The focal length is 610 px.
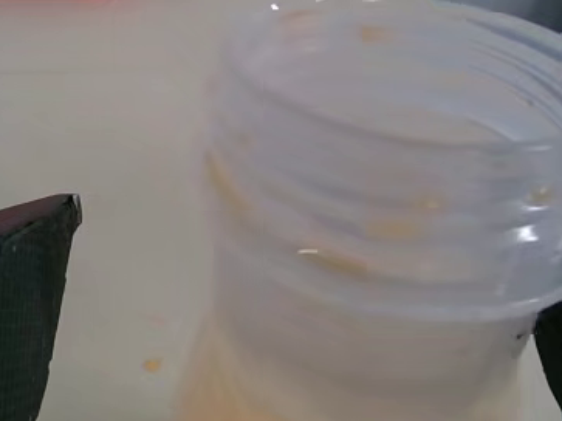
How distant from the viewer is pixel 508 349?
0.080 meters

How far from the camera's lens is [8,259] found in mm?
71

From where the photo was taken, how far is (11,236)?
74mm

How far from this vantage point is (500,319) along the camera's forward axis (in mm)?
74

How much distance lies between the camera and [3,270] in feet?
0.229

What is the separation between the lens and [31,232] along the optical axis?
7.9cm

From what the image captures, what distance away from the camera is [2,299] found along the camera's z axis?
0.069 metres

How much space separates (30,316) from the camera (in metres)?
0.077
